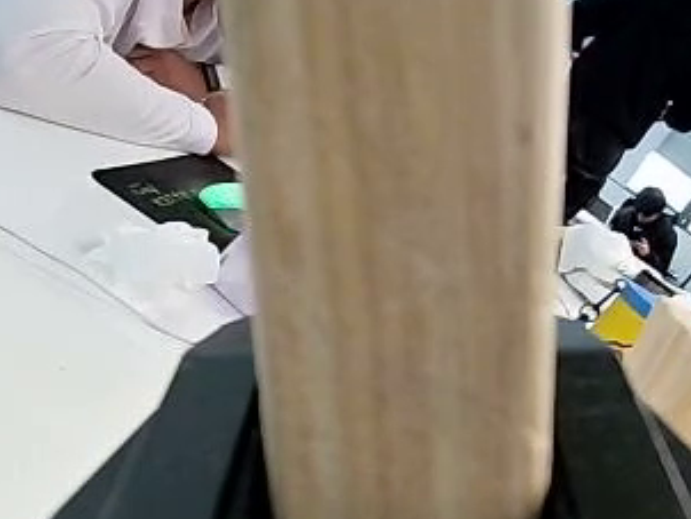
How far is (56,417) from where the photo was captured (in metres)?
0.39

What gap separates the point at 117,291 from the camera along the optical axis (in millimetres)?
519

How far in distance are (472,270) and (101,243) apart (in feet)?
1.77

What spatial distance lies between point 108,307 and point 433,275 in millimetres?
477

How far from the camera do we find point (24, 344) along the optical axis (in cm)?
42.2

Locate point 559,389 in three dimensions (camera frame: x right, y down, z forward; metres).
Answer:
(0.022, 0.013, 0.068)

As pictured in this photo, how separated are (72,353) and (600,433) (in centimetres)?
42.1

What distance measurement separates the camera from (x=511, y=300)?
0.06 m

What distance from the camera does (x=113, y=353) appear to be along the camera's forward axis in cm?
45.9

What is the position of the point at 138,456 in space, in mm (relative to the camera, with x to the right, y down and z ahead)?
(-19, 18, 64)

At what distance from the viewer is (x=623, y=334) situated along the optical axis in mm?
542

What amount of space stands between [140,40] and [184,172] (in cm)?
25.4

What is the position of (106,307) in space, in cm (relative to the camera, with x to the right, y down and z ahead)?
(-16.6, 3.4, 49.8)

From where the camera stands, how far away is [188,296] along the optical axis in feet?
1.89

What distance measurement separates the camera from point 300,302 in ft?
0.19

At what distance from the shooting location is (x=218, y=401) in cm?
6.9

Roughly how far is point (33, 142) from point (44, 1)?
0.14 metres
